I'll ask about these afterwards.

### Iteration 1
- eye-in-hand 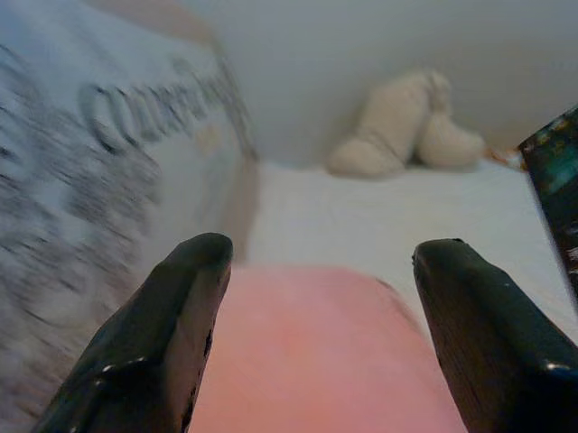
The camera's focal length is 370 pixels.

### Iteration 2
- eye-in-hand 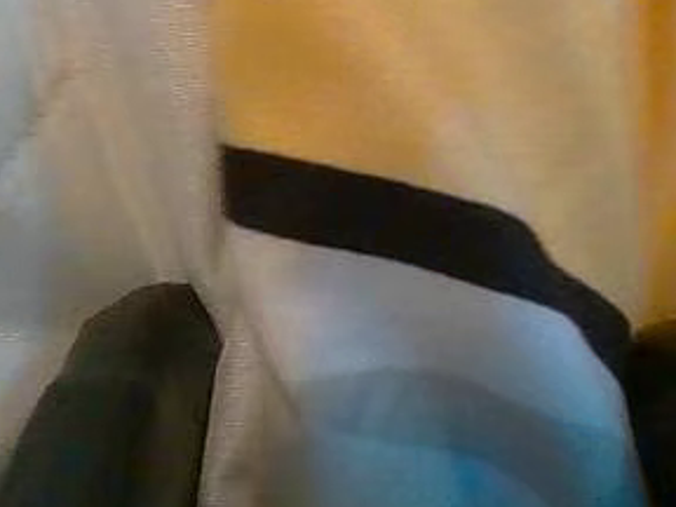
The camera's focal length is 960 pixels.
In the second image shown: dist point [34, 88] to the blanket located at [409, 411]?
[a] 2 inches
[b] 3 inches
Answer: a
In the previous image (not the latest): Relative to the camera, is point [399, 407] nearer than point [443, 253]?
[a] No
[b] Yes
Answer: a
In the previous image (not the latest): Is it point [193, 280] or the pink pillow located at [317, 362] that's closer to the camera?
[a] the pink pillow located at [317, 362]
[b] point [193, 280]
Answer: b
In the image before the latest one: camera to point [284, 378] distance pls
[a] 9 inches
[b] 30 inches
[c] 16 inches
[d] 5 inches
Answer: a
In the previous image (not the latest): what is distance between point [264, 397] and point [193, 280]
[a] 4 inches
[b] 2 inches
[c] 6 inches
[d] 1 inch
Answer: c
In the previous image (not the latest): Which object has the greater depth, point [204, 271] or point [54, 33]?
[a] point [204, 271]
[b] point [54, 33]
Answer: b
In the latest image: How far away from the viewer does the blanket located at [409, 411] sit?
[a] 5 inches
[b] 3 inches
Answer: b
